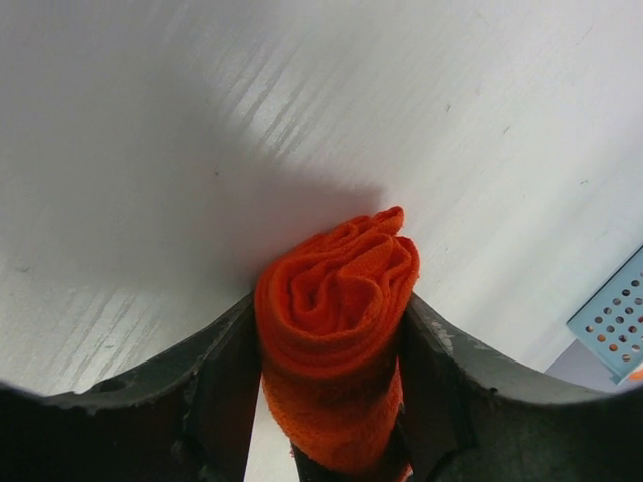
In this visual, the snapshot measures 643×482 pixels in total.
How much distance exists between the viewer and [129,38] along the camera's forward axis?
7.9cm

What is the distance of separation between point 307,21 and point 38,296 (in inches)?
3.46

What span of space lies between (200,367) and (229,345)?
0.051 ft

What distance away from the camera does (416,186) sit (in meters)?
0.160

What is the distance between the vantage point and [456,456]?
72 mm

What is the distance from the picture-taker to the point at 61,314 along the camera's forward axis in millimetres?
108

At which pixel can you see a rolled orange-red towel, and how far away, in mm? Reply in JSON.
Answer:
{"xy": [335, 332], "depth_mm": 115}

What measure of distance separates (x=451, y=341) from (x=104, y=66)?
0.088m

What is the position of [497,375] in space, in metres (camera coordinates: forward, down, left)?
(0.074, 0.023, -0.031)

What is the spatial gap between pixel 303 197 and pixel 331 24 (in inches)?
1.91

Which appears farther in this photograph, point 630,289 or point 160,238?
point 630,289

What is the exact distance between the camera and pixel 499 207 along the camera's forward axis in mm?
213

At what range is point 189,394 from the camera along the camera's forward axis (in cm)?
7.0

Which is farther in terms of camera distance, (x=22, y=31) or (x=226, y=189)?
(x=226, y=189)

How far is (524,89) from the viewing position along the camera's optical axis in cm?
16.2

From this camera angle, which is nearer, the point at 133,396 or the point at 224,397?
the point at 133,396

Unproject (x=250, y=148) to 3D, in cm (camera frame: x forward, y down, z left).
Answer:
(10.9, -2.3, 1.8)

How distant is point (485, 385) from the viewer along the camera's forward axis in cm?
6.7
